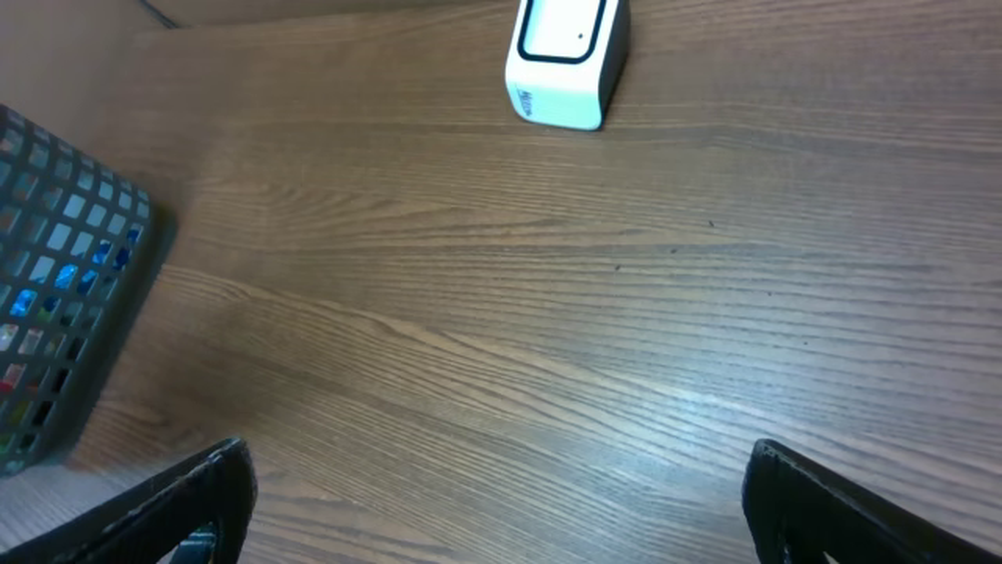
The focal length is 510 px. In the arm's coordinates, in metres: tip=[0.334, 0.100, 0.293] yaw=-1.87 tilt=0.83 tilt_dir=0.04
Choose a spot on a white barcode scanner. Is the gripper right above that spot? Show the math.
White barcode scanner: pixel (569, 49)
Going straight down, the gripper lands at: (643, 464)
Offset right in the image ≈ -0.026 m
Offset up in the image ≈ 0.327 m
Image right, in the arm's axes = (cos(yaw), sin(yaw)) = (cos(-1.87), sin(-1.87)) = (-0.295, -0.956)
Image up, in the arm's axes = (-sin(yaw), cos(yaw)) = (0.956, -0.295)
Move = offset right × image right + offset up × image up = -0.026 × (-0.295, -0.956) + 0.327 × (0.956, -0.295) = (0.320, -0.072) m
Target = tip + move = (0.334, 0.100) + (0.320, -0.072) = (0.654, 0.028) m
Length of the move = √(0.320² + (-0.072)²) = 0.328 m
Lined up (within 0.02 m)? 0.328 ≥ 0.02, so no
